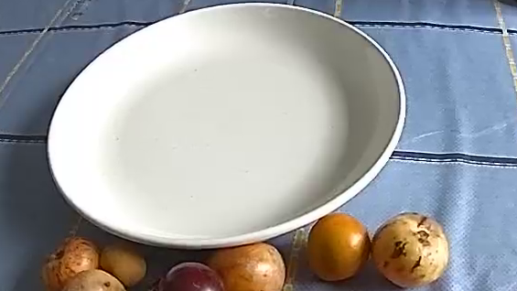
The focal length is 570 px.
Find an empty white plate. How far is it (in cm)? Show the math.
Position in the image: (363, 79)
Endpoints: (48, 163), (405, 87)
Apparent size = √((405 − 48)² + (163 − 87)²) = 365 px
Real size ≈ 25.4 cm
Depth = focal length × real size / apparent size = 570 × 25.4 / 365 = 39.7 cm
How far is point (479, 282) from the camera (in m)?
0.314
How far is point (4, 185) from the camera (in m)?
0.426
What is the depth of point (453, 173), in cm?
37.0
